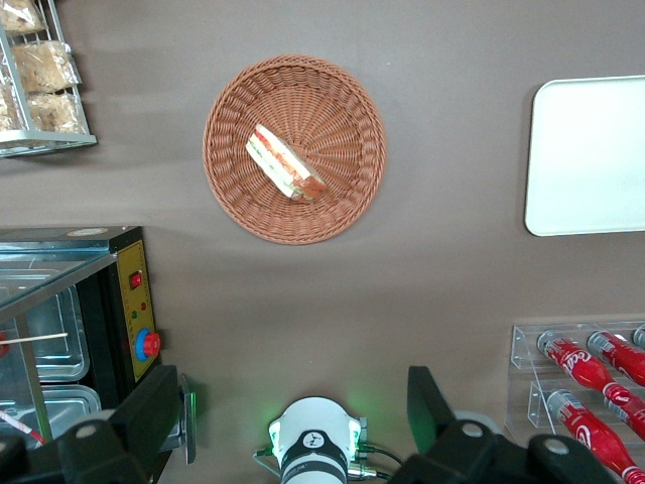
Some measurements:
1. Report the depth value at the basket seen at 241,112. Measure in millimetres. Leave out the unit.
642
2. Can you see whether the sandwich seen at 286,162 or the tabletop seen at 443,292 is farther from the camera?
tabletop
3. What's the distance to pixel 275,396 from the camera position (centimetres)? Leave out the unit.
79.5
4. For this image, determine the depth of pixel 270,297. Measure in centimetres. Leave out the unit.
74.3
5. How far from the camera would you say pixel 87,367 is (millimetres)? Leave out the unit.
640
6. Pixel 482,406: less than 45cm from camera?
no
